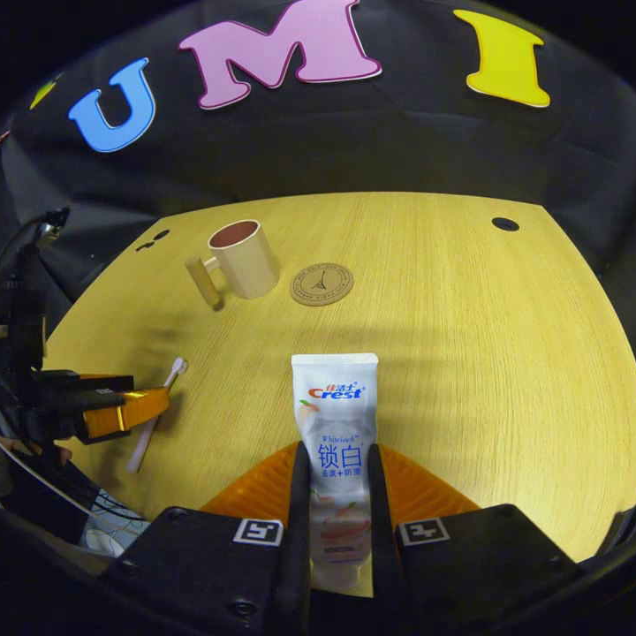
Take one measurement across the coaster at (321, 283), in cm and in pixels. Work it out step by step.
Physical span: about 9.2 cm
Edges: (291, 284), (352, 284)
Span in the image = 352 - 291 = 61 px
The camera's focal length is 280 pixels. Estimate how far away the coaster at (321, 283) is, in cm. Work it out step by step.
Distance from the camera = focal length * physical span / span in the image = 280 * 9.2 / 61 = 42.2 cm
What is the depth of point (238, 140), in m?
0.47
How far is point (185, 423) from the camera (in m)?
0.28
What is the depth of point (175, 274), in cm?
50.9
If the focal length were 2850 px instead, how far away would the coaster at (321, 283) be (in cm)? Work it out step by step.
Distance from the camera = focal length * physical span / span in the image = 2850 * 9.2 / 61 = 429.8 cm
